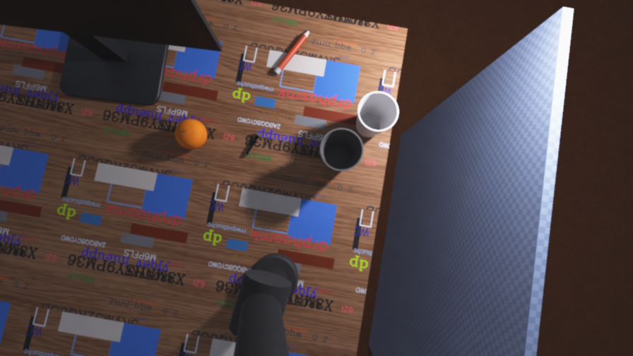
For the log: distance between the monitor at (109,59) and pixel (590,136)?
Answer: Approximately 216.6 centimeters.
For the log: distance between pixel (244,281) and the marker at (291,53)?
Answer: Approximately 49.2 centimeters.
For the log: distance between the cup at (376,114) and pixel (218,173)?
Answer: Approximately 37.0 centimeters.
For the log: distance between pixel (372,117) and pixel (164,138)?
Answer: Approximately 46.4 centimeters.
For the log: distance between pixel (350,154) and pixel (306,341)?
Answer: Approximately 40.7 centimeters.
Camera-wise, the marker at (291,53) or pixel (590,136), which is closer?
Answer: The marker at (291,53).
